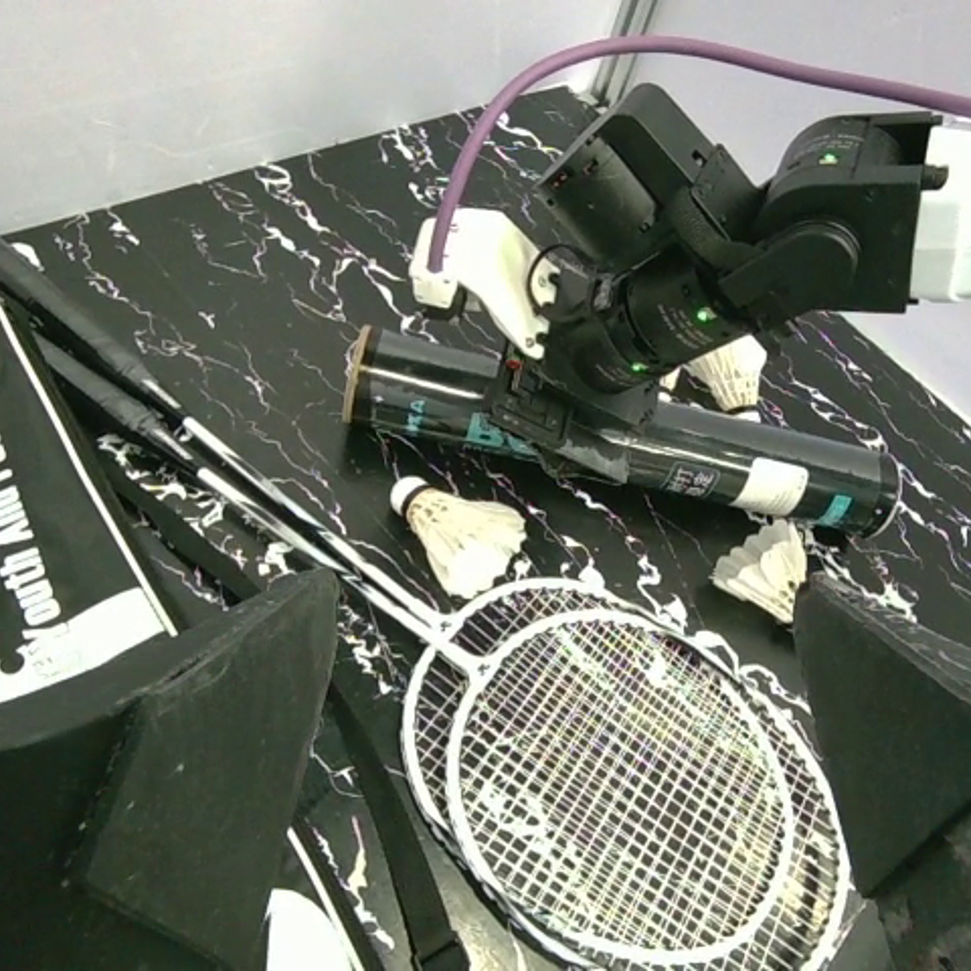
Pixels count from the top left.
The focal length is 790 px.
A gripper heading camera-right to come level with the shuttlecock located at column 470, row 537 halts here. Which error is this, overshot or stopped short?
Overshot.
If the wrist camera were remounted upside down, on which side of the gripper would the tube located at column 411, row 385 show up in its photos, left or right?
Right.
